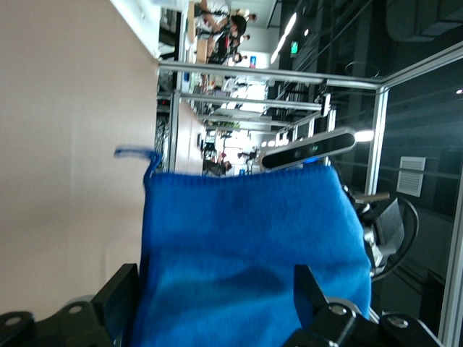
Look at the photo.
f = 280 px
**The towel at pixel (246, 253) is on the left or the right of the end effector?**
right

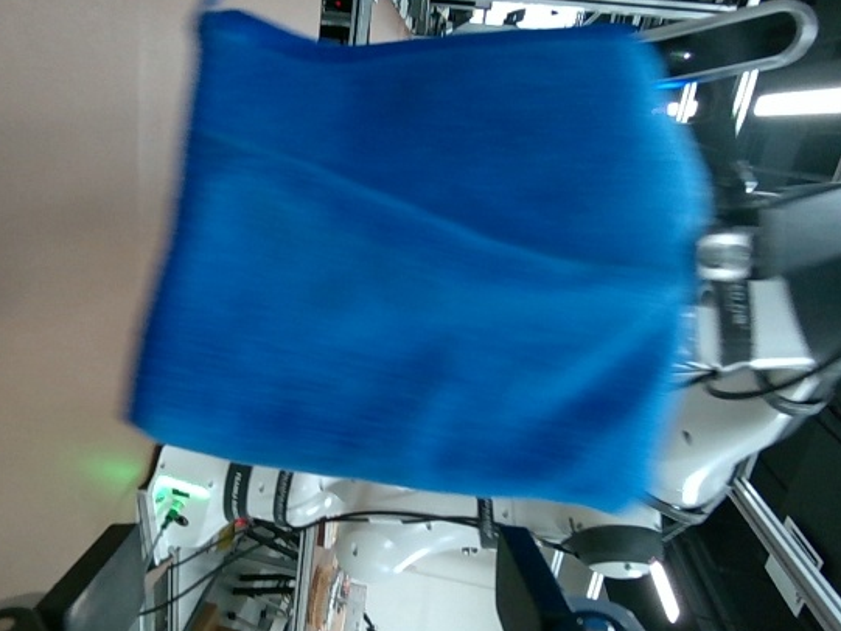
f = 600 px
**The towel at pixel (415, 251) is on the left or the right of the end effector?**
right

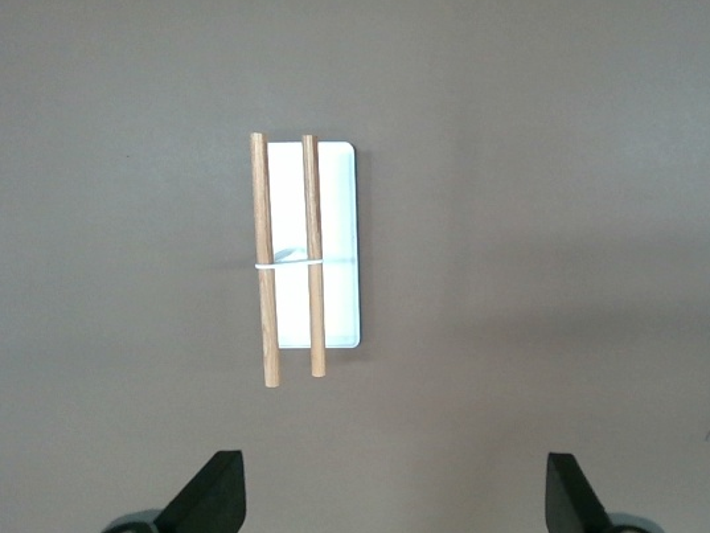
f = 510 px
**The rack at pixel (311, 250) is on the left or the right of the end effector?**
left

